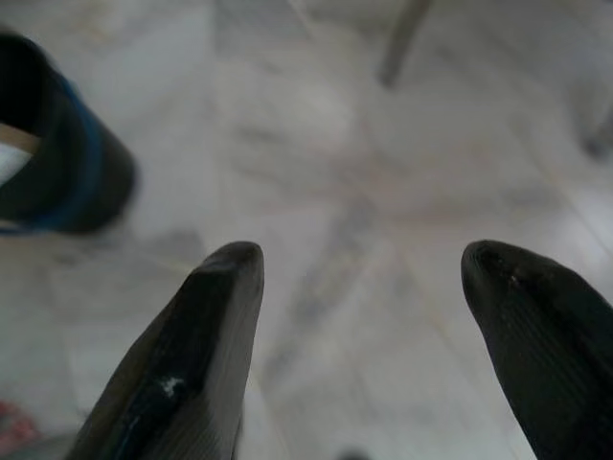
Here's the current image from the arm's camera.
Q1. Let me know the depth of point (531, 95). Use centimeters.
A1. 84.6 centimeters.

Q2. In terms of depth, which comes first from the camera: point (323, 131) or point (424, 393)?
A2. Point (424, 393).

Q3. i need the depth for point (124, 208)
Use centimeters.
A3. 83.8 centimeters.

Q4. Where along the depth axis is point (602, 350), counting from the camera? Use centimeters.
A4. 5.6 centimeters.

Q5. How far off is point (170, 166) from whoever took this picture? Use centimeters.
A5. 85.8 centimeters.

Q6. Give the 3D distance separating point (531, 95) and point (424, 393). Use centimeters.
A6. 66.8 centimeters.

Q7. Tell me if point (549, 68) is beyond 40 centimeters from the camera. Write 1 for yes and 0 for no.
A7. 1

